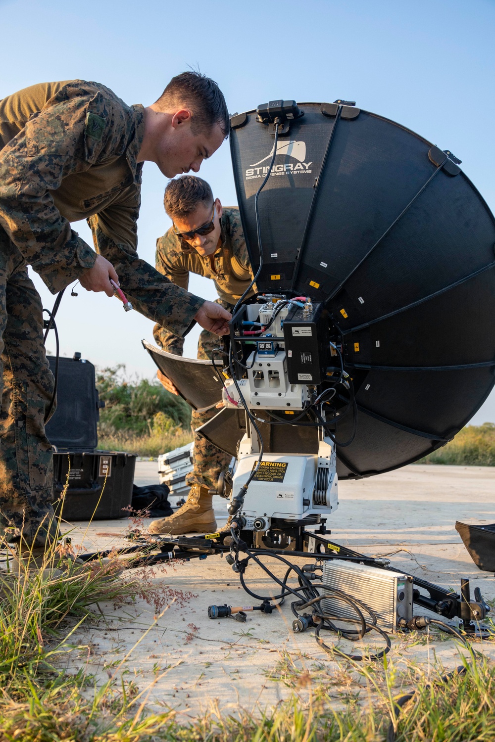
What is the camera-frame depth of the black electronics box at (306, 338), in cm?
274.4
